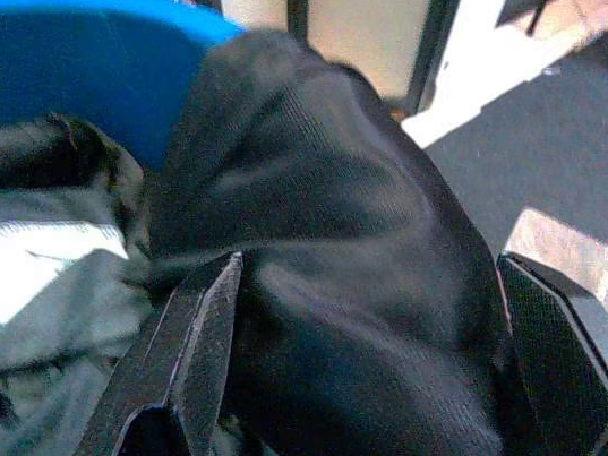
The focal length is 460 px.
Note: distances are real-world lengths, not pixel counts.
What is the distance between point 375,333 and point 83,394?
0.405 ft

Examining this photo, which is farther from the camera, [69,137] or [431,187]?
[69,137]

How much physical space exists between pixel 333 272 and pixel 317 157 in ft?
0.11

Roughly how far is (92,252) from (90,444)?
0.463ft

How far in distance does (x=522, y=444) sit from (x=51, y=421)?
15.2 cm

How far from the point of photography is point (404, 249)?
0.363 ft

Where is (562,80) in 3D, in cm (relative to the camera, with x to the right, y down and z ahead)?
(66.9, -38.1, 114.2)

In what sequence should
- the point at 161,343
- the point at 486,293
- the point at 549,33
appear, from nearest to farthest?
the point at 161,343 → the point at 486,293 → the point at 549,33

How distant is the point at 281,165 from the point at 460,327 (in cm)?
6.4

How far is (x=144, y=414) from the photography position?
0.221 feet

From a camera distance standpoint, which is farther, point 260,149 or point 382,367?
point 260,149

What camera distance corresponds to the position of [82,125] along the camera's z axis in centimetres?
23.5

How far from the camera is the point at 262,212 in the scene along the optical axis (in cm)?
13.1

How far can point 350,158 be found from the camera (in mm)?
122

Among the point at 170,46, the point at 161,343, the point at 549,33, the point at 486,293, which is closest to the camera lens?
the point at 161,343

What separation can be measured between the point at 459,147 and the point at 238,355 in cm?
99.5

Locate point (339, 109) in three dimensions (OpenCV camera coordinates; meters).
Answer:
(0.010, -0.034, 0.130)

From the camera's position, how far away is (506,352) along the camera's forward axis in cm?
10.8

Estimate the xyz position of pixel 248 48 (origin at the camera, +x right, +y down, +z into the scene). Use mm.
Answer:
(-18, -58, 147)

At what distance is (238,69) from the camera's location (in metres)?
0.14

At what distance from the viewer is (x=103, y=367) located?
17.6cm

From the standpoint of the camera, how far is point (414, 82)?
3.311ft

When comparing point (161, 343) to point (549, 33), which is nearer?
point (161, 343)
